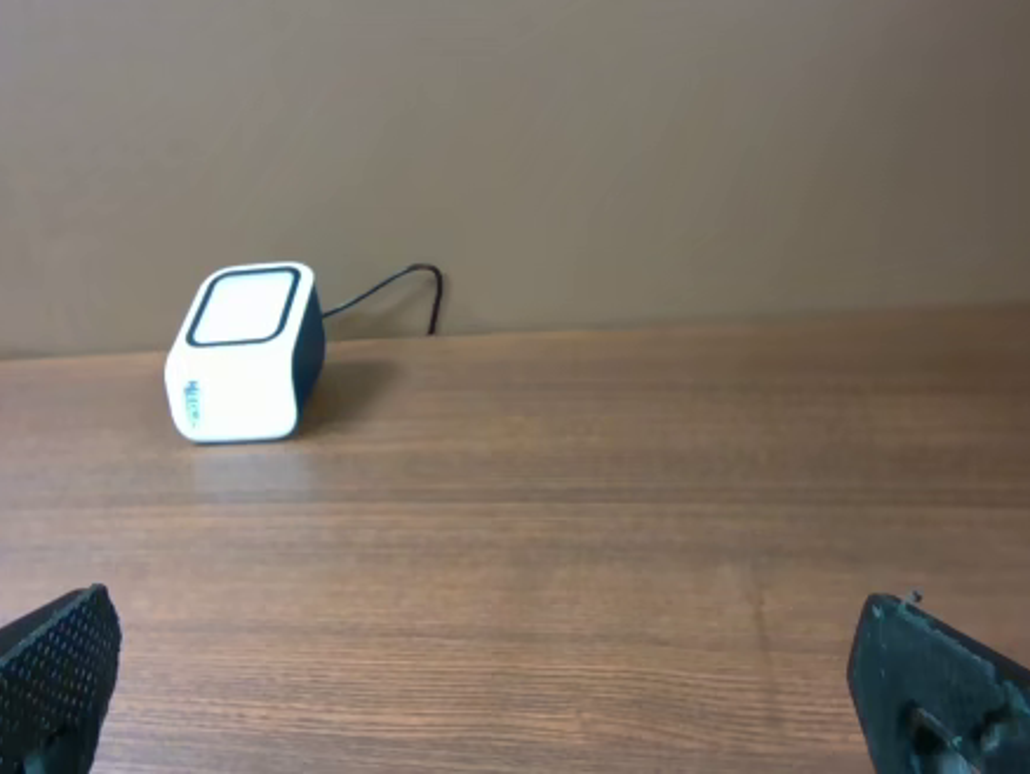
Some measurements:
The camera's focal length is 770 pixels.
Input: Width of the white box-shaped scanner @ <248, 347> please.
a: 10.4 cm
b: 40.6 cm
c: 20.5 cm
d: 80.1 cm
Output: a
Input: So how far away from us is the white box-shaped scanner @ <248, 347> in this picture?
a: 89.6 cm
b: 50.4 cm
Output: b
